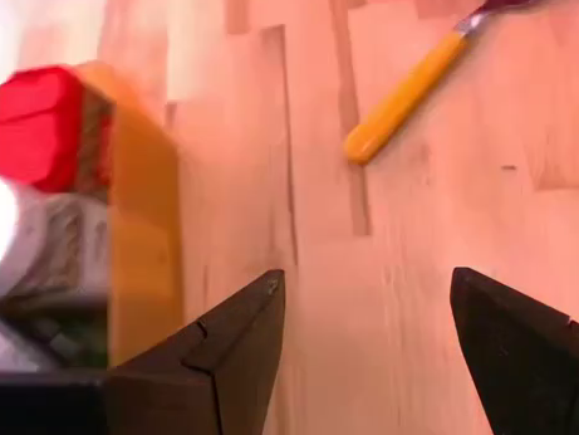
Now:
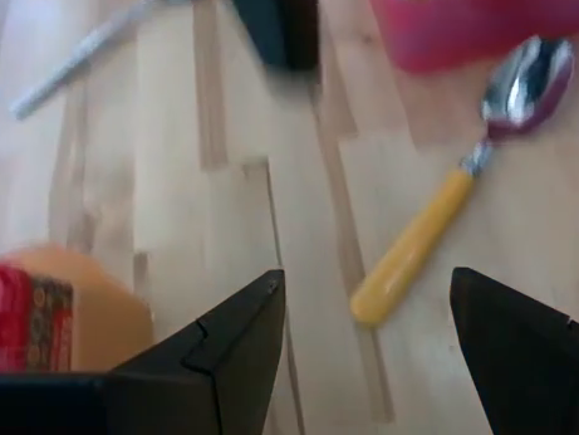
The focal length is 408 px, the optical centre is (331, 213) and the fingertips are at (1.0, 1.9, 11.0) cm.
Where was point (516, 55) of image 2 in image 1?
out of view
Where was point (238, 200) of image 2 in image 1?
[255, 60]
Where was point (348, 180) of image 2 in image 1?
[353, 45]
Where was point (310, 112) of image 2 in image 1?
out of view
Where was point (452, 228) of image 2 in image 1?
[442, 82]
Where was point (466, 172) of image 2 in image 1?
[459, 34]
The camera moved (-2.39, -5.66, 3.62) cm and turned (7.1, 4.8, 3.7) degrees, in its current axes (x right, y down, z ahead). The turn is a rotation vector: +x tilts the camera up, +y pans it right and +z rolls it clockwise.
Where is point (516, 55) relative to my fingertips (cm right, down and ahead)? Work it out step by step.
Same point in image 1: out of view, so can't triangulate
Depth ≈ 22.5 cm
Right of the camera = (x − centre x) × depth / focal length = (516 − 331) × 22.5 / 408 = 10.2 cm
Down from the camera = (y − centre y) × depth / focal length = (55 − 213) × 22.5 / 408 = -8.7 cm
From the fingertips = (right, down, depth) − fingertips = (10.2, -8.7, 22.5) − (1.0, 1.9, 11.0) = (9.2, -10.6, 11.5) cm
Would closing now pinch that exact spot? no
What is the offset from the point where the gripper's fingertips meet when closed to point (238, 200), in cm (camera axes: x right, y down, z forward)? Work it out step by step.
Same point in image 1: (255, 60)
Lens distortion: small
Corrected for the turn = (255, 60) rotated by (-7.1, -4.8, -3.7) degrees = (214, 119)
Shift in y = 119 − 200 = -81 px
Pixels from centre = 119 − 213 = -94 px
Depth = (focal length × move down − pixels from centre × move ahead) / shift = (408 × (-5.66) − (-94) × 3.62) / (-81) = (-2309.28 − (-340.28)) / (-81) = -1969 / (-81) = 24.3 cm
Right of the camera = (x − centre x) × depth / focal length = (238 − 331) × 24.3 / 408 = -5.5 cm
Down from the camera = (y − centre y) × depth / focal length = (200 − 213) × 24.3 / 408 = -0.8 cm
From the fingertips = (right, down, depth) − fingertips = (-5.5, -0.8, 24.3) − (1.0, 1.9, 11.0) = (-6.5, -2.7, 13.3) cm
Would closing now pinch that exact spot? no
